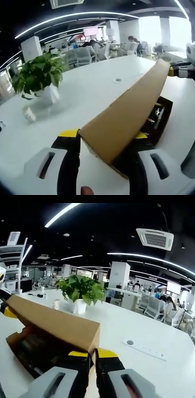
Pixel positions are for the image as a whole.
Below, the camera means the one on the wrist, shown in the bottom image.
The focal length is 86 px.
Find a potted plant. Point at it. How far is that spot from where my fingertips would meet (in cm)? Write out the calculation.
Where the fingertips would meet: at (99, 342), depth ≈ 12.8 cm
Potted plant: at (78, 294), depth ≈ 52.7 cm
Ahead = object depth − fingertip depth = 52.7 − 12.8 = 39.9 cm
Right of the fingertips ≈ -9.9 cm
Down from the fingertips ≈ -13.8 cm
Total distance = √(ahead² + right² + down²) = √(39.9² + (-9.9)² + (-13.8)²) = 43.4 cm
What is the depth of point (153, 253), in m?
2.34
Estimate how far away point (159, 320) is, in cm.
178.0
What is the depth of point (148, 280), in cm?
522.5
